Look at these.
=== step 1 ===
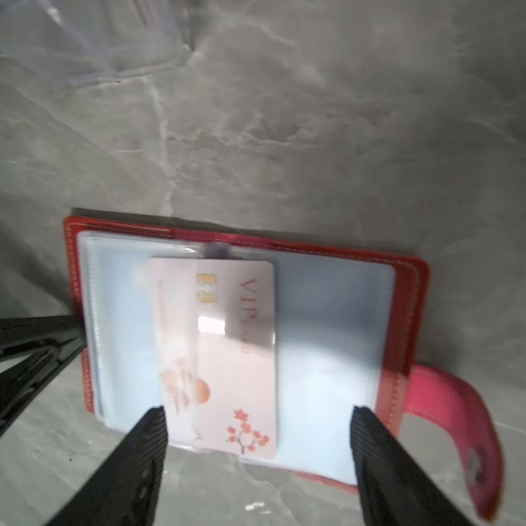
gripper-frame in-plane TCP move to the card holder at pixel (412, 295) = 6.0 centimeters right, 2.5 centimeters up
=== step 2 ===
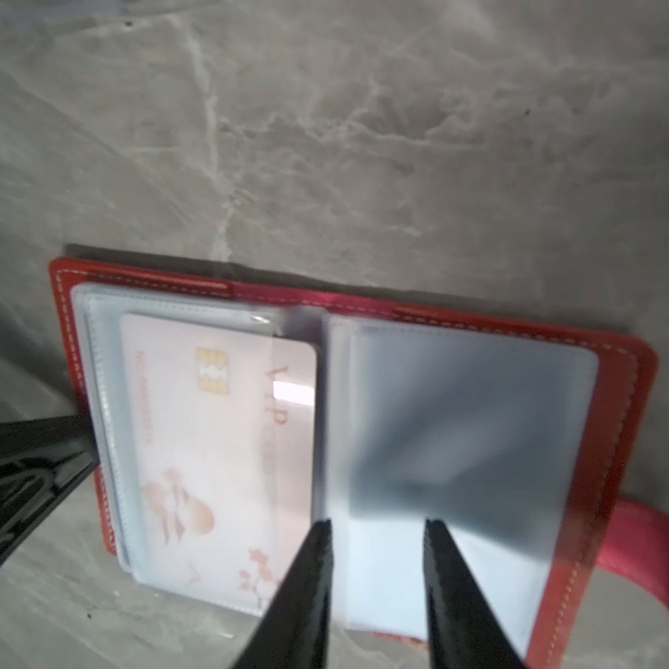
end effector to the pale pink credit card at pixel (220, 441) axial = 2.4 centimeters
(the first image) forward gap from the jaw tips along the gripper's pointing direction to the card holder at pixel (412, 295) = 3.0 centimeters
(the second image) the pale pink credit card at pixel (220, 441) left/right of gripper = left
